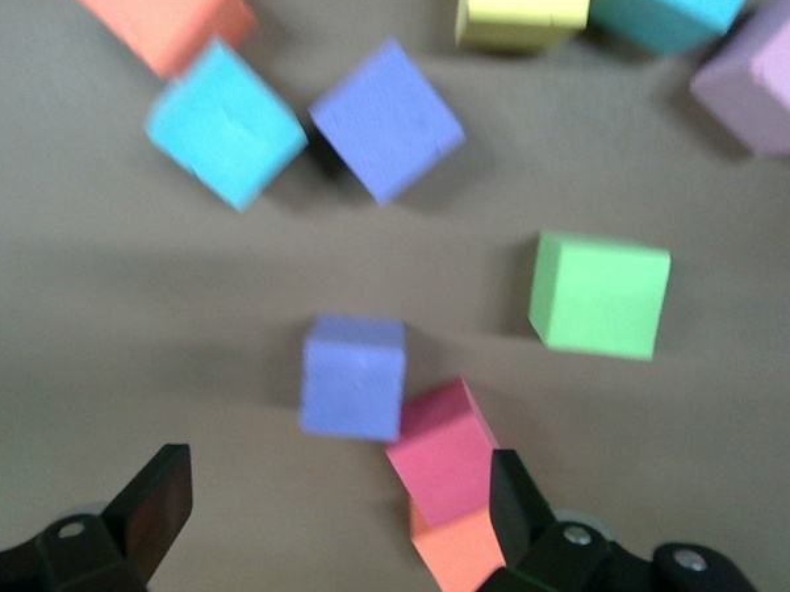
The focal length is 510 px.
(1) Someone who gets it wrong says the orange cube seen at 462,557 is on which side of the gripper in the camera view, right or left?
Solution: Left.
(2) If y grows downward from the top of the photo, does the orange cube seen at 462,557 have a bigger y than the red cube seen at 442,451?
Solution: Yes.
